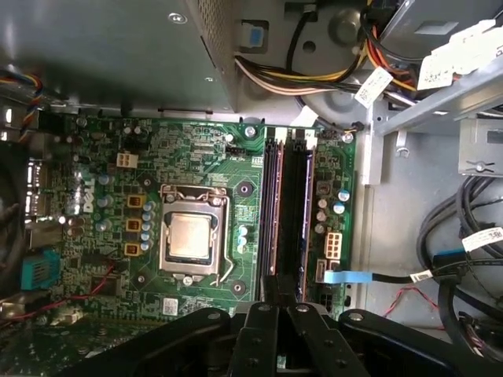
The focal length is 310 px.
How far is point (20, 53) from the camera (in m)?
0.149
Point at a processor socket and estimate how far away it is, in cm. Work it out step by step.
Location: (192, 243)
Edges: (192, 276), (195, 186)
Apparent span = sqrt((195 - 192)^2 + (276 - 186)^2) = 90 px
True span: about 6.8 cm
Depth = focal length * true span / apparent span = 310 * 6.8 / 90 = 23.4 cm
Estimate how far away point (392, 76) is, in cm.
20.3
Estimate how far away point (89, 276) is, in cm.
24.3
